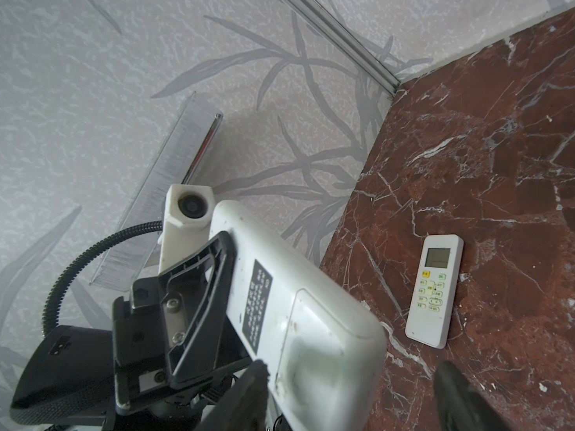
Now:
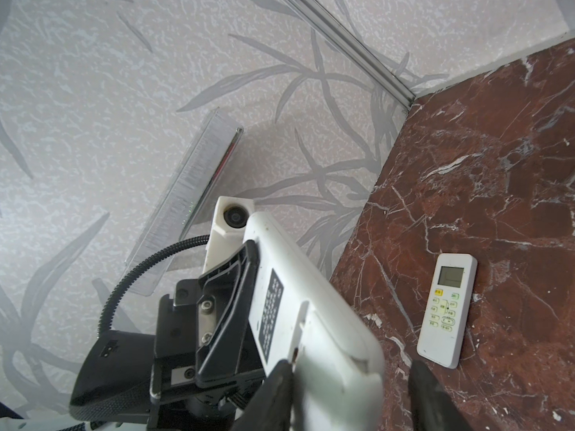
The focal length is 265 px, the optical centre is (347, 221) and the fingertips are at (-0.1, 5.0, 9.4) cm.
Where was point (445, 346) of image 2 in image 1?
[433, 326]
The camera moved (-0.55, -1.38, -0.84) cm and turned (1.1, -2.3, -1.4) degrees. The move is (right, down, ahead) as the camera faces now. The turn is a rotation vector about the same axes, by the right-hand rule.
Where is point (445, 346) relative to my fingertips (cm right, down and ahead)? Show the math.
In image 1: (433, 326)
Lens distortion: small, but non-square pixels can throw off triangulation
Depth by eye ≈ 31.6 cm
Right of the camera ≈ 11.7 cm
Down from the camera ≈ 14.0 cm
Offset = (right, down, depth) − fingertips = (11.7, 14.0, 31.6) − (-0.1, 5.0, 9.4) = (11.8, 9.0, 22.2) cm
Is that point where the fingertips would close? no
